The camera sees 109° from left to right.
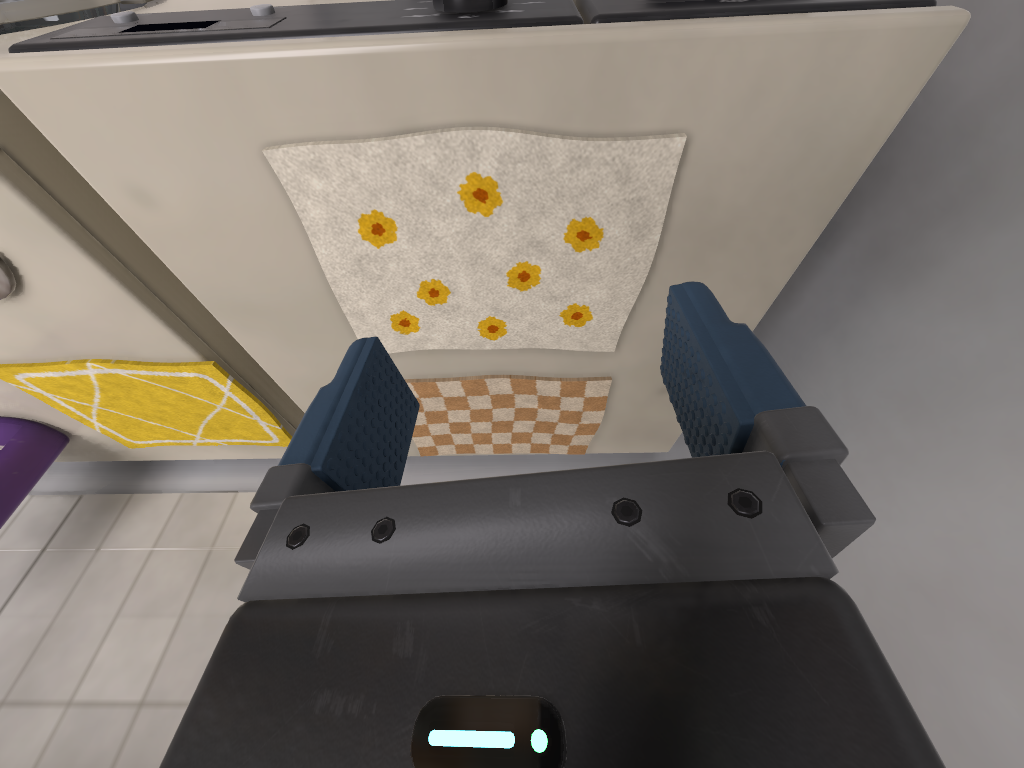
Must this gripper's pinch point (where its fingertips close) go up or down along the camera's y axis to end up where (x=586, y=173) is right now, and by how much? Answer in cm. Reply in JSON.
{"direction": "up", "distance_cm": 14.5}

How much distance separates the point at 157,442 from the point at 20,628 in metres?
0.332

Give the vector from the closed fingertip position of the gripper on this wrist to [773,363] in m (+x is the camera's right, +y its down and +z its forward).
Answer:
(0.054, 0.006, -0.050)

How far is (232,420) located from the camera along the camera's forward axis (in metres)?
0.563

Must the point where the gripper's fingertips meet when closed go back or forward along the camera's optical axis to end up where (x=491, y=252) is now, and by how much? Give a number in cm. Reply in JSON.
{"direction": "forward", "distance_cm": 19.6}

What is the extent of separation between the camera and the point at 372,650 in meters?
0.053

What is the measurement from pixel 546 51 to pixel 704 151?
130 millimetres

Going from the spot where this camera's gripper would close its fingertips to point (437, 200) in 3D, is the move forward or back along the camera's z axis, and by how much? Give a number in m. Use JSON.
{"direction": "forward", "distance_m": 0.158}

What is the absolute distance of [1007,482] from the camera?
33.7 cm

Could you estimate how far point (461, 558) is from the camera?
0.060m

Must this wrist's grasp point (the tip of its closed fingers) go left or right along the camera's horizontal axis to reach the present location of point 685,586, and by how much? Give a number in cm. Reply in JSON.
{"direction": "right", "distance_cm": 2.0}

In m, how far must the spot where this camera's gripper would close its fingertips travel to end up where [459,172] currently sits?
0.207

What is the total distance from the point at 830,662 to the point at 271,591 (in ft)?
0.268

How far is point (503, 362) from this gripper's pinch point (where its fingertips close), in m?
0.328

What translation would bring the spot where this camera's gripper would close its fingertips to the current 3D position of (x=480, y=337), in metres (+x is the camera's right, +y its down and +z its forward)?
(-0.040, -0.042, 0.282)

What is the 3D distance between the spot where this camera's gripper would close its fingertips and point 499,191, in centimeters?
20.6

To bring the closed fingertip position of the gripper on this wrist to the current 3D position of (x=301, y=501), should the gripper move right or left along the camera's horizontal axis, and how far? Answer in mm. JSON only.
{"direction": "left", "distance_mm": 48}

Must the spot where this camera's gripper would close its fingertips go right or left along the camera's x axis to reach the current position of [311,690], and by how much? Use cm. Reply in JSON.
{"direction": "left", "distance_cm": 3.3}

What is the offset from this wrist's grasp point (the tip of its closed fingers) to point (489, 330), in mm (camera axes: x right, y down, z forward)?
(-29, -48, 273)

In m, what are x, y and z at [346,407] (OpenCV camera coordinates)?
(-0.047, 0.007, 0.104)
